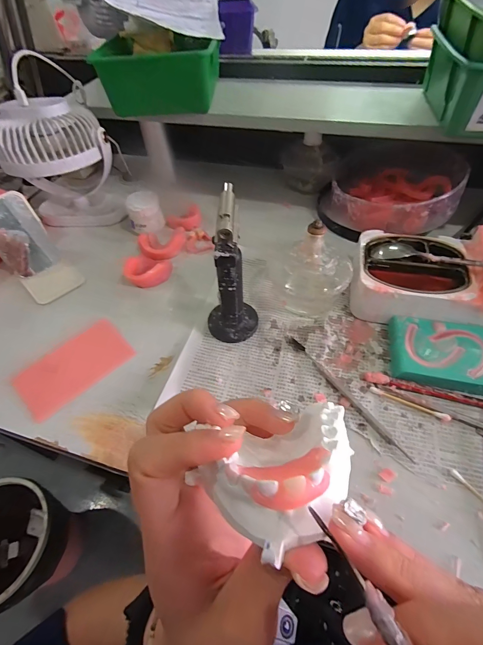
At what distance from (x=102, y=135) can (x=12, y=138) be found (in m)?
0.111

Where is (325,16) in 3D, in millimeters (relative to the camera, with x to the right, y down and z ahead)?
(286, -1041, 1100)

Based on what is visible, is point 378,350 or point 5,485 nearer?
point 378,350

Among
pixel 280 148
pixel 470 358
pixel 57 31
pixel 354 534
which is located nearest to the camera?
pixel 354 534

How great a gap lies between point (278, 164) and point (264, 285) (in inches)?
11.39

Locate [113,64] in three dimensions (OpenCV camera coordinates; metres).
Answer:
(-0.156, -0.313, 0.390)

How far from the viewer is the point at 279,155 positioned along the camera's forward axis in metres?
0.565

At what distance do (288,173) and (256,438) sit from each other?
1.744ft

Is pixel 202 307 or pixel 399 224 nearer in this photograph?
pixel 202 307

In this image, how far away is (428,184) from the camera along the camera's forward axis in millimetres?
499

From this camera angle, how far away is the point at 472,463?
270 mm

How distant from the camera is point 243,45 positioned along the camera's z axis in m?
0.575

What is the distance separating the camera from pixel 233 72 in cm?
53.9

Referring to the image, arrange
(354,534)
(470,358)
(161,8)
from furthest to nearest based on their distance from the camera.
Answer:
(161,8) > (470,358) > (354,534)

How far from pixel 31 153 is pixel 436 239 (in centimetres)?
52.6

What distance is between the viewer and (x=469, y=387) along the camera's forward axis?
0.300m

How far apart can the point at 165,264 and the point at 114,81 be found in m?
0.234

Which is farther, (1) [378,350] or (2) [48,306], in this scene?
(2) [48,306]

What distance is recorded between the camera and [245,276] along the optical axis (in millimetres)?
425

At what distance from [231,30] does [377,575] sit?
0.743 m

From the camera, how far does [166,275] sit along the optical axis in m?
0.433

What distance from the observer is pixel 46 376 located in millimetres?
341

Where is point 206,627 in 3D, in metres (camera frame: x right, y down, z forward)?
(-0.014, 0.123, 0.119)
